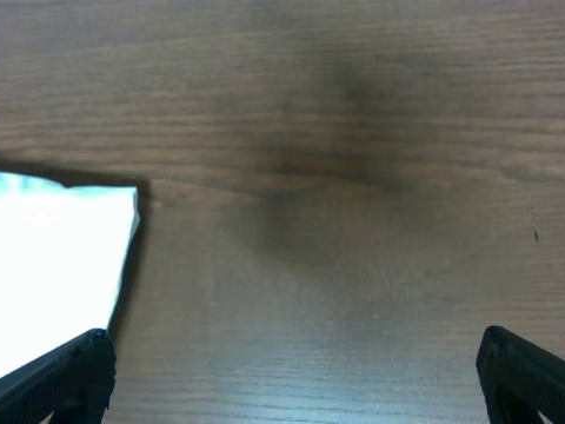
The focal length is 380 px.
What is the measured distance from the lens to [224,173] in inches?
11.13

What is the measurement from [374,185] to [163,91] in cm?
18.2

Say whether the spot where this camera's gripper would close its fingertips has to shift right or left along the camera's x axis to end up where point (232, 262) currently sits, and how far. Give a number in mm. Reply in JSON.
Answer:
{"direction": "left", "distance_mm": 35}

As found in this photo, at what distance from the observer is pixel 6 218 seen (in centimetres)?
26.0

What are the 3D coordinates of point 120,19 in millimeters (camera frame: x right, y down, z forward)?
(-139, -165, 327)

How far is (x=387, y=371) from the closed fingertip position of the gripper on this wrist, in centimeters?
17.0

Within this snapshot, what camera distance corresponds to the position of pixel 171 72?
309 mm

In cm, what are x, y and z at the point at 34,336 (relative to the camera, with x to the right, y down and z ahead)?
(-16.5, 8.3, 25.5)

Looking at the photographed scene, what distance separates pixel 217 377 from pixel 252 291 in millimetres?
60

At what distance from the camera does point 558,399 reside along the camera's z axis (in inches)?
2.58

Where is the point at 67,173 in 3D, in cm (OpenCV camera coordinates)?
(-16.8, -3.0, 30.1)

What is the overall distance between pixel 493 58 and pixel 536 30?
0.125ft

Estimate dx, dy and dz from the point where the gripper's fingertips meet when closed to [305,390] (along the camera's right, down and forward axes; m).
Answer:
(0.014, 0.080, 0.147)

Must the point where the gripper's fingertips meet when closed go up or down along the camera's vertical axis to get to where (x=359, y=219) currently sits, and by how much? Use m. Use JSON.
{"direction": "up", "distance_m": 0.029}

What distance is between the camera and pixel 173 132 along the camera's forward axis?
0.296m

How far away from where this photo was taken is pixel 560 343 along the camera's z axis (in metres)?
0.227

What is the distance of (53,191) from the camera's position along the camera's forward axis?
265 mm

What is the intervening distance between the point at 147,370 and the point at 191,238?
9.3cm

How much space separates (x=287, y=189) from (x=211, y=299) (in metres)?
0.094

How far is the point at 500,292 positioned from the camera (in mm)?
238

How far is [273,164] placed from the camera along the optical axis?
0.279 meters

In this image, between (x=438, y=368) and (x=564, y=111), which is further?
(x=564, y=111)

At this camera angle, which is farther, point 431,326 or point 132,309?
point 132,309

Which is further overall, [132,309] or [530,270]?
[132,309]

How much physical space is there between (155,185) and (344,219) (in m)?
0.142
